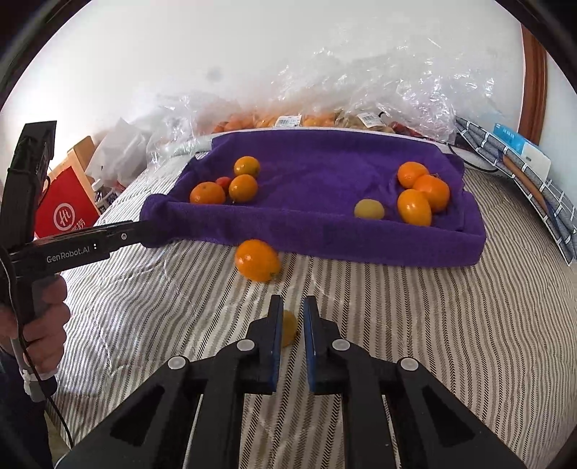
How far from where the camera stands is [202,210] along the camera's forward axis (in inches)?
7.82

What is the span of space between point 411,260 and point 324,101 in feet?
1.245

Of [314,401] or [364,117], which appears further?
[364,117]

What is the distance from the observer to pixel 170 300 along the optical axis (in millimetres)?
173

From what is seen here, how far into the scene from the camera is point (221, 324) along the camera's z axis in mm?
155

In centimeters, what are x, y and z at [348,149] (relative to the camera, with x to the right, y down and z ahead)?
(8.5, -14.5, 30.5)

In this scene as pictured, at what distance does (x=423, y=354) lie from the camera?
0.120m

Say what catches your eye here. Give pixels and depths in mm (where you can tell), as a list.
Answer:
- box [518,142]
- purple towel-lined tray [325,238]: 176 mm
- red bag [67,209]
- small yellow fruit [289,327]: 142 mm

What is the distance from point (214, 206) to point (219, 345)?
0.400 ft

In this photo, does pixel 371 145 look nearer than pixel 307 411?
No

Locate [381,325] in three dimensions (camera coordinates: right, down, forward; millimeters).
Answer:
(62, 56, 141)

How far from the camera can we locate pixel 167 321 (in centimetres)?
15.6

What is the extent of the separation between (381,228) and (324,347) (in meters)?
0.109

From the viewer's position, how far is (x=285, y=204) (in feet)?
0.777

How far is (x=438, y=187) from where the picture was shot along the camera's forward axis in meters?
0.183

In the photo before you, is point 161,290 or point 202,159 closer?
point 161,290

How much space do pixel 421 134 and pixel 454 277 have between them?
26.0cm

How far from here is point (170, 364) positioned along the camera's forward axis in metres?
0.062
